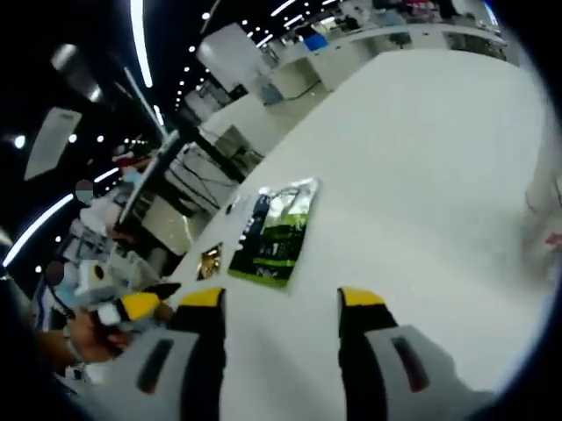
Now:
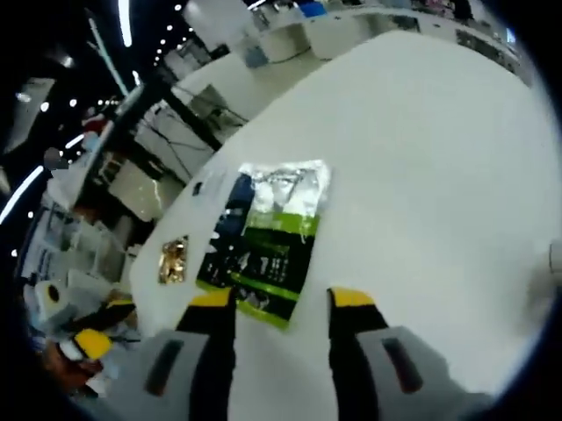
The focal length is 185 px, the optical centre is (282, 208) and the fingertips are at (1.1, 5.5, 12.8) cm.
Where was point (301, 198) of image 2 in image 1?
[299, 204]
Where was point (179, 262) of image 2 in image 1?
[216, 260]
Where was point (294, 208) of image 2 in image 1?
[295, 210]
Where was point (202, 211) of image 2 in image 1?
[232, 225]
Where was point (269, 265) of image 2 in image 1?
[278, 248]
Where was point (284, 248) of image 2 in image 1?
[288, 235]
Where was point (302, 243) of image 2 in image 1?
[299, 230]
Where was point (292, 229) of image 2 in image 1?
[293, 223]
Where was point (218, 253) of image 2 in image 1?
[244, 249]
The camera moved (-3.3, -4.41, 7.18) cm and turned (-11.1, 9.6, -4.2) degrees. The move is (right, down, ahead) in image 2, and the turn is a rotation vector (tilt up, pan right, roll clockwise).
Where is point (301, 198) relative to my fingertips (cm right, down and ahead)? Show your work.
Same point in image 1: (299, 204)
Lens distortion: small
Corrected for the turn = (299, 204) rotated by (11.1, -9.6, 4.2) degrees = (269, 168)
Shift in x = 269 - 301 = -32 px
Pixels from centre = 269 - 282 = -13 px
Depth = (focal length * move right - pixels from centre * move ahead) / shift = (185 * (-3.3) - (-13) * 7.18) / (-32) = (-610.5 - (-93.34)) / (-32) = -517.16 / (-32) = 16.2 cm
Right of the camera = (x - centre x) * depth / focal length = (301 - 282) * 16.2 / 185 = 1.7 cm
Down from the camera = (y - centre y) * depth / focal length = (198 - 208) * 16.2 / 185 = -0.9 cm
From the fingertips = (right, down, depth) - fingertips = (1.7, -0.9, 16.2) - (1.1, 5.5, 12.8) = (0.6, -6.4, 3.4) cm
If I closed now, would that point be between the fingertips? no
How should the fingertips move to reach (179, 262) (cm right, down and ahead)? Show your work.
Same point in image 1: (216, 260)
Lens distortion: significant, but it mostly cancels in the depth
Corrected for the turn = (216, 260) rotated by (11.1, -9.6, 4.2) degrees = (179, 219)
Shift in y = 219 - 262 = -43 px
Pixels from centre = 219 - 208 = 11 px
Depth = (focal length * move down - pixels from centre * move ahead) / shift = (185 * (-4.41) - 11 * 7.18) / (-43) = (-815.85 - 78.98) / (-43) = -894.83 / (-43) = 20.8 cm
Right of the camera ~ -13.6 cm
Down from the camera ~ 7.1 cm
From the fingertips = (right, down, depth) - fingertips = (-13.6, 7.1, 20.8) - (1.1, 5.5, 12.8) = (-14.7, 1.6, 8.0) cm
If I closed now, would that point be between the fingertips? no
